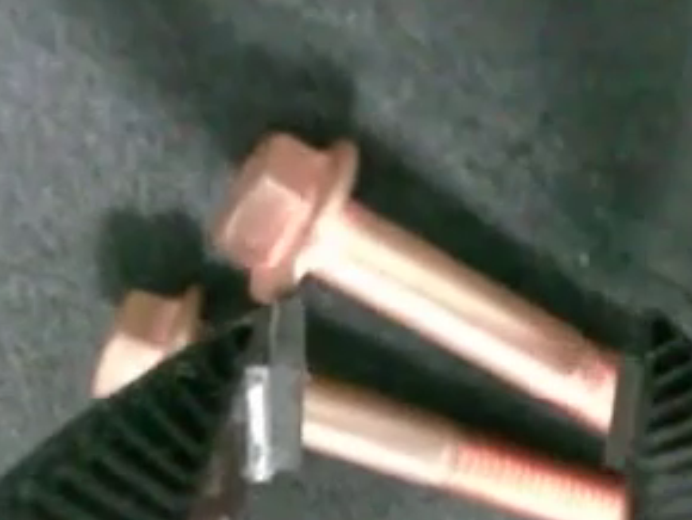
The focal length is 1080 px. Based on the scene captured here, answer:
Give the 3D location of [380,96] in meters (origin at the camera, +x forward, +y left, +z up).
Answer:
(0.121, -0.004, 0.018)

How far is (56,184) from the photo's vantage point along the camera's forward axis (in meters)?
0.135

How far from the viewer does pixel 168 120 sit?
0.417 feet

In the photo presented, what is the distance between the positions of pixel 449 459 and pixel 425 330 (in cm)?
2.3

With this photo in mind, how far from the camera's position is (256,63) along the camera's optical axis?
12.1cm

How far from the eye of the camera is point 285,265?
12.3 cm

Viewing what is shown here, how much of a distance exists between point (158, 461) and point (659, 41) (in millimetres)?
65

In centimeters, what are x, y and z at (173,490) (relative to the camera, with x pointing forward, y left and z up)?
(10.1, 1.6, -2.1)

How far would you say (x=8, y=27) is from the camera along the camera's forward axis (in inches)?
4.87

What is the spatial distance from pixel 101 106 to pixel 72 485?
0.158ft

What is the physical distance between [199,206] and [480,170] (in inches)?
1.38

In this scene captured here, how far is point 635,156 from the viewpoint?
11.9 centimetres

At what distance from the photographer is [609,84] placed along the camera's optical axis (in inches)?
4.52

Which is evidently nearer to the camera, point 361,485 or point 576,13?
point 576,13

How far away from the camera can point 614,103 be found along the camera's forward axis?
116 millimetres

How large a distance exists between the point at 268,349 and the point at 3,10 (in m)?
0.049

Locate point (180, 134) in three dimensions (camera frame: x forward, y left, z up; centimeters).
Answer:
(12.8, 2.0, 1.5)

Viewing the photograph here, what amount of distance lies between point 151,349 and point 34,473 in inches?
1.58

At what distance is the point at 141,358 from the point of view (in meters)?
0.139
